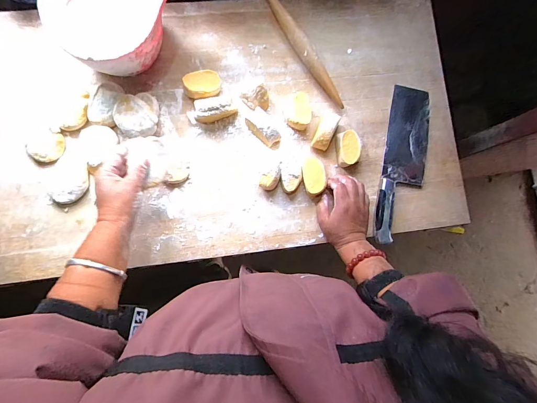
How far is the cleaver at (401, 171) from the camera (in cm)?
52.0
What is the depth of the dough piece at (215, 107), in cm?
49.3
